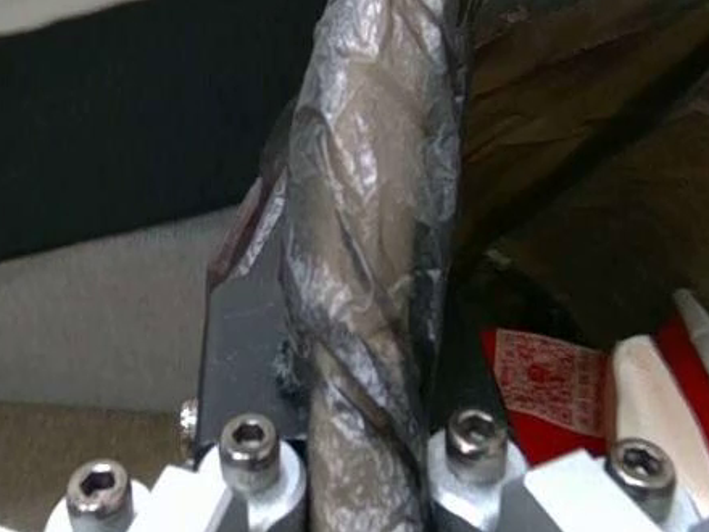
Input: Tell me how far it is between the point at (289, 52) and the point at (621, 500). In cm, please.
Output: 35.0
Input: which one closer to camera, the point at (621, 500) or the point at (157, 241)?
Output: point at (621, 500)
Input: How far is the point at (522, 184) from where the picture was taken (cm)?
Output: 21.6
